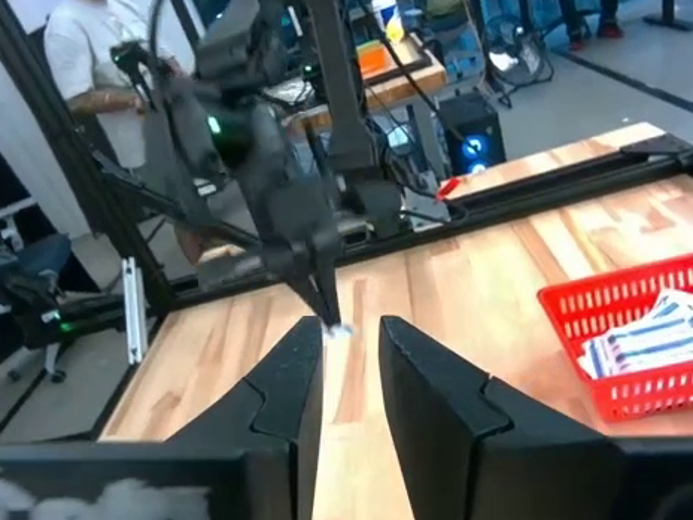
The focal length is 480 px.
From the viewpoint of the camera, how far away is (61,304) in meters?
0.82

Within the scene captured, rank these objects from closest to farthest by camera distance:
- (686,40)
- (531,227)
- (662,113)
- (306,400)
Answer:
(306,400)
(531,227)
(662,113)
(686,40)

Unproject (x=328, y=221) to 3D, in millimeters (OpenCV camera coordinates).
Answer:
(-15, -31, 391)

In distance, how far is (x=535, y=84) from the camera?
396.6 centimetres

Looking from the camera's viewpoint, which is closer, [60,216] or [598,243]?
[598,243]

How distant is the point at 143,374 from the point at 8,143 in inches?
128.35

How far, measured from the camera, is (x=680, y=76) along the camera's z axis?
3159 millimetres

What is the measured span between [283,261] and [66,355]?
2.78 m

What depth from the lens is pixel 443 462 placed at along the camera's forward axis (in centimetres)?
7.2

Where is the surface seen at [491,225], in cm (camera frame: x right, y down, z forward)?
(18.9, -4.6, 65.7)

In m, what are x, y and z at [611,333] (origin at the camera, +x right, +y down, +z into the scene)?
(0.208, 0.058, 0.397)

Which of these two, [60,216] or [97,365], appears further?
[60,216]

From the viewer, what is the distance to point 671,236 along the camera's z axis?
52.5 cm

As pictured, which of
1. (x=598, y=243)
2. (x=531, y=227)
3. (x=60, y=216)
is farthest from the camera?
(x=60, y=216)

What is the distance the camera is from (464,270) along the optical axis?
1.946ft

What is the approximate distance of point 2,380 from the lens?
2643mm

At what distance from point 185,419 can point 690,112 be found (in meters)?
3.11

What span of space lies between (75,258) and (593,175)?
311.6cm

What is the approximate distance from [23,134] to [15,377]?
1.58 meters

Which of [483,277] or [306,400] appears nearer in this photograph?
[306,400]

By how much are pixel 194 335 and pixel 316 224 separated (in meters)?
0.36

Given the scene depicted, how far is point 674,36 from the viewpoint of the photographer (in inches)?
151.04

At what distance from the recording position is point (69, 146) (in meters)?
0.61
